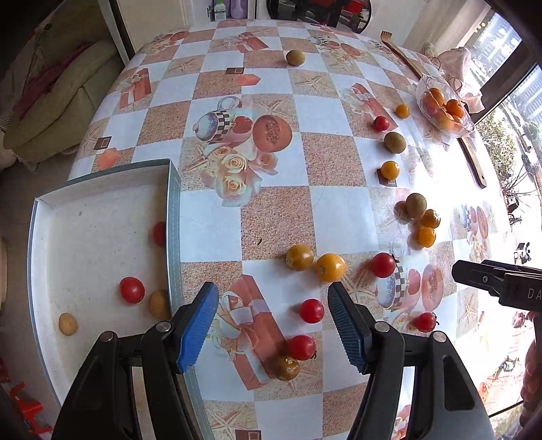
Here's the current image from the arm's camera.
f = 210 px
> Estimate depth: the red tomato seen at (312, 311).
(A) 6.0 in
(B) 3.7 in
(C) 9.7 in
(A)
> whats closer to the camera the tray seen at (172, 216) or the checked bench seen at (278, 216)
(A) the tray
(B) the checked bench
(A)
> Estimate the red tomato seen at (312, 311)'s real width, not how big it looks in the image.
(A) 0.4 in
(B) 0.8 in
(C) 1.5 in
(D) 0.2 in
(B)
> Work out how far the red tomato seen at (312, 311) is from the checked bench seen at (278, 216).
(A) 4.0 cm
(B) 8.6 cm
(B)
